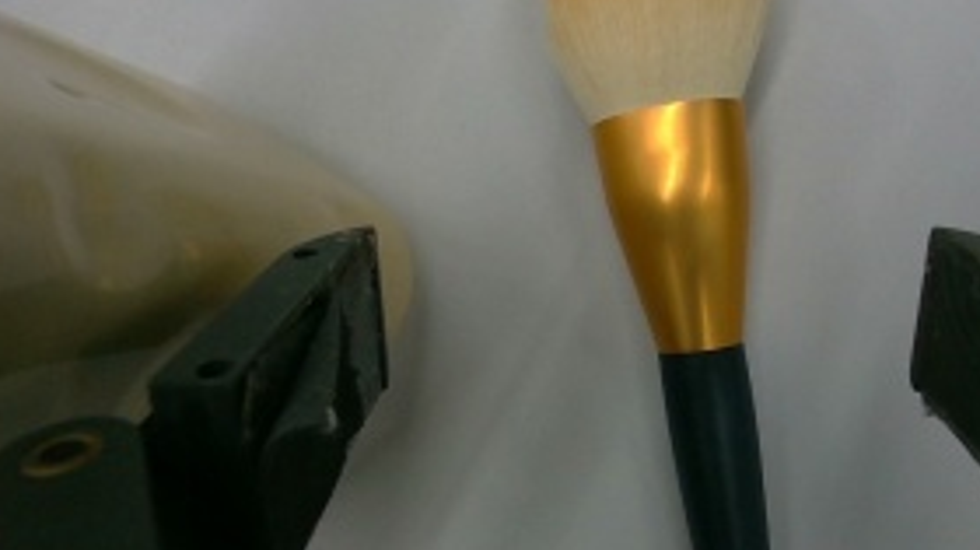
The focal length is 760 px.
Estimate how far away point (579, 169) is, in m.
0.165
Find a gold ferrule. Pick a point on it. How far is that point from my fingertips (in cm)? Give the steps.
Where the fingertips would meet: pixel (658, 271), depth ≈ 11.4 cm
Gold ferrule: pixel (670, 148), depth ≈ 13.9 cm
Ahead = object depth - fingertip depth = 13.9 - 11.4 = 2.5 cm
Right of the fingertips ≈ 0.4 cm
Down from the fingertips ≈ -2.1 cm
Straight-line distance = sqrt(ahead^2 + right^2 + down^2) = sqrt(2.5^2 + 0.4^2 + (-2.1)^2) = 3.3 cm
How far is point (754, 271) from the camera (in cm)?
15.9
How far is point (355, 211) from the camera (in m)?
0.148
